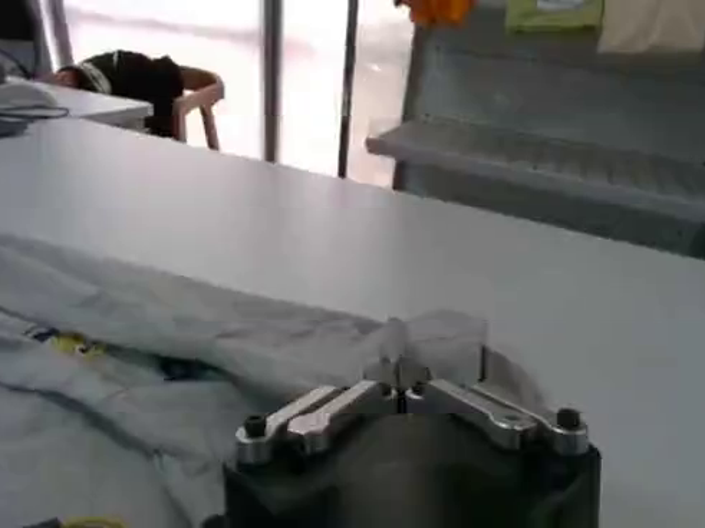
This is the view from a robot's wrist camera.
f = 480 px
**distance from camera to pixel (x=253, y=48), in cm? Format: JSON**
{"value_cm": 198.9}

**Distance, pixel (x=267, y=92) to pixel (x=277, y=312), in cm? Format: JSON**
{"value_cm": 181.2}

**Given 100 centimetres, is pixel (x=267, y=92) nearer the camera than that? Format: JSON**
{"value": false}

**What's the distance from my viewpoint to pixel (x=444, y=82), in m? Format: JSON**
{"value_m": 1.445}

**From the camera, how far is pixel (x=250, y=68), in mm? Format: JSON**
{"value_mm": 2032}

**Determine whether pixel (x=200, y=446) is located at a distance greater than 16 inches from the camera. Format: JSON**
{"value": false}

